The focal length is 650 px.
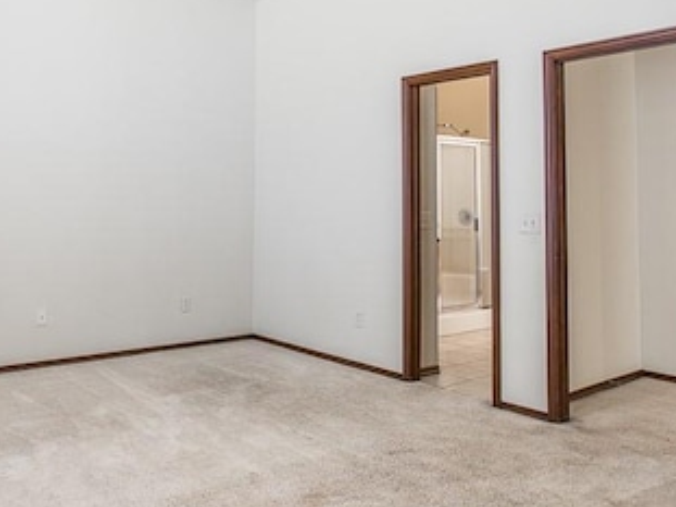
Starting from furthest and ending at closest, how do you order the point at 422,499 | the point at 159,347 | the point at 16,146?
the point at 159,347 > the point at 16,146 > the point at 422,499

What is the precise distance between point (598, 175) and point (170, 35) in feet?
10.9

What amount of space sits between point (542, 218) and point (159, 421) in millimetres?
2339

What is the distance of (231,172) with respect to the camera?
552cm

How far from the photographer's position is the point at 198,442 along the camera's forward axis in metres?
3.10

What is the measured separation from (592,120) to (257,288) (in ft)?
9.55

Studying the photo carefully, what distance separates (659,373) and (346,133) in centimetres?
270

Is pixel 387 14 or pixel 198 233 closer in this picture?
pixel 387 14

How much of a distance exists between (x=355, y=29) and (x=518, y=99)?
1499 mm

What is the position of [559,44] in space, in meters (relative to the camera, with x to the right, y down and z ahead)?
(1.16, -1.12, 3.61)

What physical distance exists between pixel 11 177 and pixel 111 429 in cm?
208

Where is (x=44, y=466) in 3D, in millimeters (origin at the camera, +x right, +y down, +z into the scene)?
(-1276, 922, 2723)

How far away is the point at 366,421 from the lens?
3525 mm

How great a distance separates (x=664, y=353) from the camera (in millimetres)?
4684

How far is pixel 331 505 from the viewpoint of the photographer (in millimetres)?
2486

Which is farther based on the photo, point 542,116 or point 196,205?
point 196,205

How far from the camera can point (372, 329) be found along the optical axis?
4673mm

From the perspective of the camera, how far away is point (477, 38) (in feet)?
13.1

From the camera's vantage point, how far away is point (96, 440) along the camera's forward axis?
307 centimetres

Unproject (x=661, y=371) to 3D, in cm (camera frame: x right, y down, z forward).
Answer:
(216, 79, 469)

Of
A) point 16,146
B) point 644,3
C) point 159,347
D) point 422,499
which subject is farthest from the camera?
point 159,347

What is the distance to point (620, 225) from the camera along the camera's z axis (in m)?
4.59
